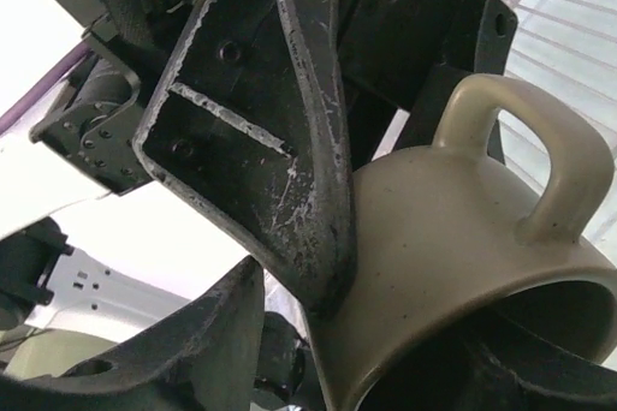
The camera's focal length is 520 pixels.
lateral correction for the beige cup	right 1.0 inches
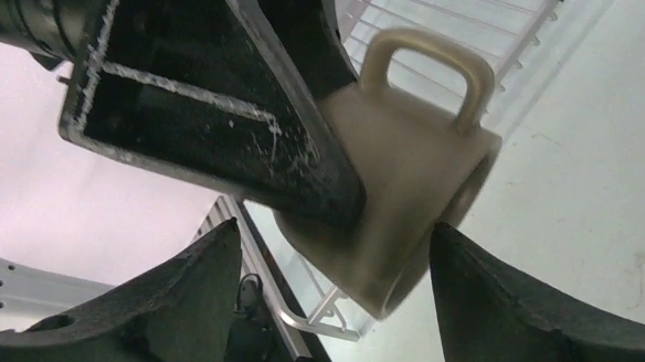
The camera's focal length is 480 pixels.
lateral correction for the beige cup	right 0.9 inches
